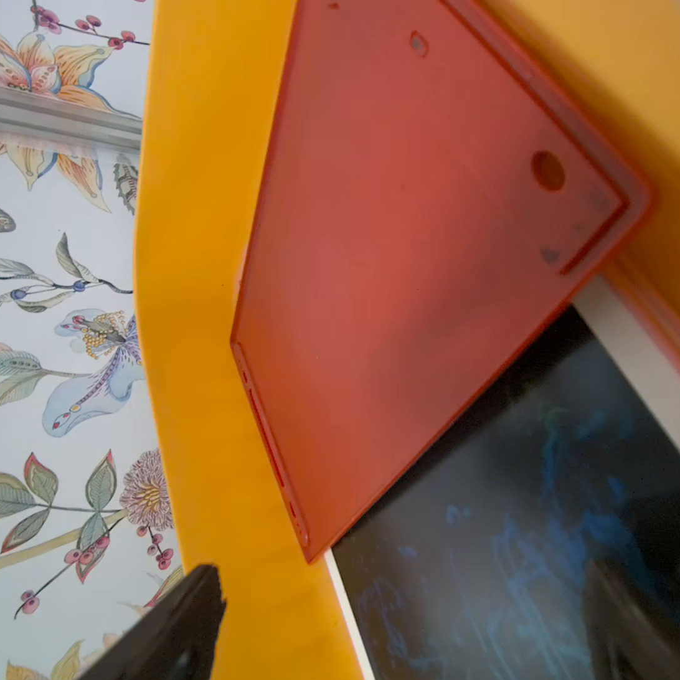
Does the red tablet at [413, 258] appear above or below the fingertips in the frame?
Above.

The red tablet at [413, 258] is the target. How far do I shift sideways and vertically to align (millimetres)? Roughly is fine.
Right by 4 millimetres and up by 56 millimetres.

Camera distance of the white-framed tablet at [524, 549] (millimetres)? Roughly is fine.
About 119 millimetres.

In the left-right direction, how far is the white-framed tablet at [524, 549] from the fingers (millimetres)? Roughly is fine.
Right by 36 millimetres.

